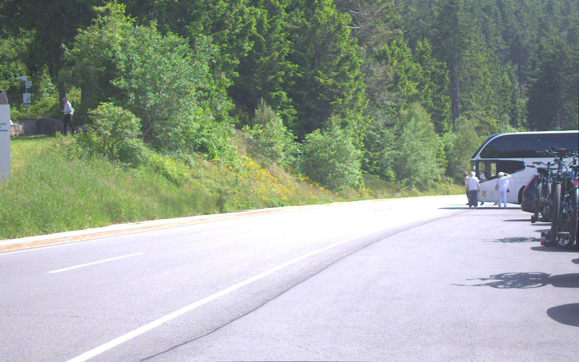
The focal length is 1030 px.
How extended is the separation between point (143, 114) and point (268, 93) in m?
32.5

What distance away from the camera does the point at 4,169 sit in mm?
33039

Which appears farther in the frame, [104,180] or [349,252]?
[104,180]

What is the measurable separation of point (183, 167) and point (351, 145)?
25.3 metres

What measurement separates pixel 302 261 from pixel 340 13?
58.5 metres

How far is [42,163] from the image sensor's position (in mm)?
35001

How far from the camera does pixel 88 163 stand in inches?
1484

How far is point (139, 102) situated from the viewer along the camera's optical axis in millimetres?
44482

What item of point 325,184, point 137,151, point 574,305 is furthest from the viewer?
point 325,184

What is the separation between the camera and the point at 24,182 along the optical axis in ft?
103

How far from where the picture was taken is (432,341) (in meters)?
8.88

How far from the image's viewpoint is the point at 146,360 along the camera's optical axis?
321 inches

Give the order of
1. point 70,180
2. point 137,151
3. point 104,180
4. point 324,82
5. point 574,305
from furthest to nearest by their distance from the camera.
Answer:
point 324,82 → point 137,151 → point 104,180 → point 70,180 → point 574,305

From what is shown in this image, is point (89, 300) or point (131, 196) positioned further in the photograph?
point (131, 196)

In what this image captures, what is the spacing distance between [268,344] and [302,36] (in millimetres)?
70419

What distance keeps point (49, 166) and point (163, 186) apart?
682 cm

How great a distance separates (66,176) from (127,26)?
12731mm

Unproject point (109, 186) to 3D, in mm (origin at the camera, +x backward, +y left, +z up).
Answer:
(-35652, 6159, -324)

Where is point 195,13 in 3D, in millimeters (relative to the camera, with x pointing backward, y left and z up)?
(-54625, 4873, 8606)

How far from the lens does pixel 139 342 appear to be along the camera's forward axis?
899cm

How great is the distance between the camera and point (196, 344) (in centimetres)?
879

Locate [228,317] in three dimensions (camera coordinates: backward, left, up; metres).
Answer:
(-10.44, 0.60, -1.41)

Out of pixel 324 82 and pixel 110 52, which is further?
pixel 324 82
